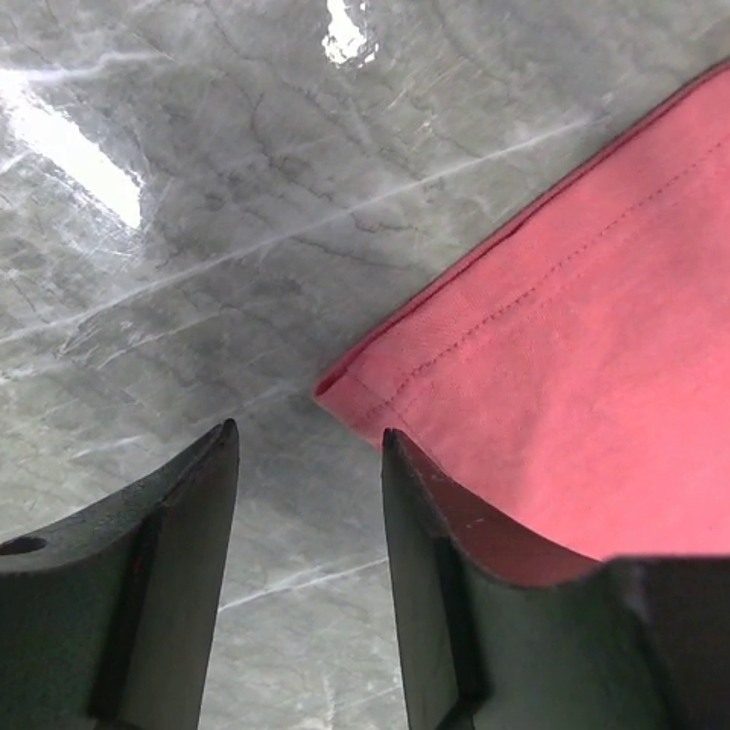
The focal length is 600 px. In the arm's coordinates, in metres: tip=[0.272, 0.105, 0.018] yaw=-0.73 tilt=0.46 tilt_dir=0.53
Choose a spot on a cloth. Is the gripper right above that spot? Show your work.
Cloth: pixel (610, 371)
Spot straight below the gripper: (304, 419)
Error right in the picture ~ 0.084 m
Error up in the picture ~ 0.010 m
Picture right, in the arm's axes = (cos(yaw), sin(yaw)) = (cos(-0.73), sin(-0.73)) = (0.745, -0.667)
Picture up, in the arm's axes = (-sin(yaw), cos(yaw)) = (0.667, 0.745)
Move = error right * picture right + error up * picture up = 0.084 * (0.745, -0.667) + 0.010 * (0.667, 0.745) = (0.069, -0.049) m
Goal = tip + move = (0.272, 0.105) + (0.069, -0.049) = (0.341, 0.056) m
Distance to move = sqrt(0.069**2 + (-0.049)**2) = 0.085 m
Lined up (within 0.02 m)? 0.085 >= 0.02, so no
